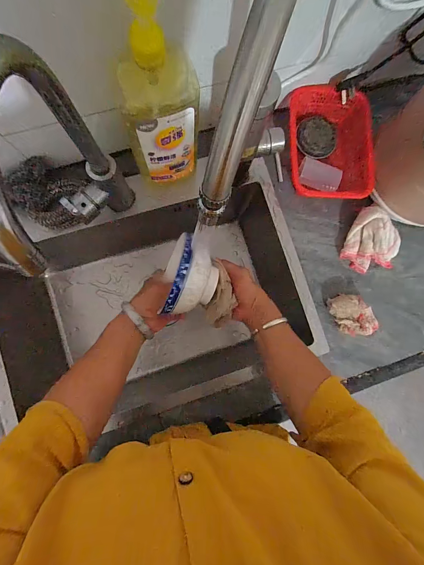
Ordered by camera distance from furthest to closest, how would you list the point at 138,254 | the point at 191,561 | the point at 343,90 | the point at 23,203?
the point at 138,254 > the point at 343,90 > the point at 23,203 > the point at 191,561

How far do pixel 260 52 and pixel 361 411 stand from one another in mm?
374

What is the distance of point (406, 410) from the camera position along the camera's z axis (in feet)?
4.001

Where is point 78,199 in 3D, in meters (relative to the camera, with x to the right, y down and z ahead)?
(-0.203, -0.127, 0.397)

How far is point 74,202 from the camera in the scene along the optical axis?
1.300ft

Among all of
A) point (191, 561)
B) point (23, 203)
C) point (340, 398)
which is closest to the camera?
point (191, 561)

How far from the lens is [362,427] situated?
30.6 cm

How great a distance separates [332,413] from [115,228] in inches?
23.08

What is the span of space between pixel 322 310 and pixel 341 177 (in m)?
0.255

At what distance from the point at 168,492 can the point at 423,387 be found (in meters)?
1.435

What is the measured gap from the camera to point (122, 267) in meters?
0.675

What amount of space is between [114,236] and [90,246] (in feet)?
0.206

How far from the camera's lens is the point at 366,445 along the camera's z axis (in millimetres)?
292

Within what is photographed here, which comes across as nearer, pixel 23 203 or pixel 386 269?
pixel 23 203

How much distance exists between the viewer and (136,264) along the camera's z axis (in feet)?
2.230

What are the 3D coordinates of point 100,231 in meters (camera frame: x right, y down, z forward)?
(-0.273, -0.126, 0.637)

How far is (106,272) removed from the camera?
0.667 m

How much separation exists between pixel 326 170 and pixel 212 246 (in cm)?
31.0

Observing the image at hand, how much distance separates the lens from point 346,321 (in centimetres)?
46.6

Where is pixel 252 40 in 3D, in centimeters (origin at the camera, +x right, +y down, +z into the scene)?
(2.1, -12.8, 13.8)

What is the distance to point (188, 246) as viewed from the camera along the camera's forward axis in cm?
34.3

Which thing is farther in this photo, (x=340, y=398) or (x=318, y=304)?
(x=318, y=304)
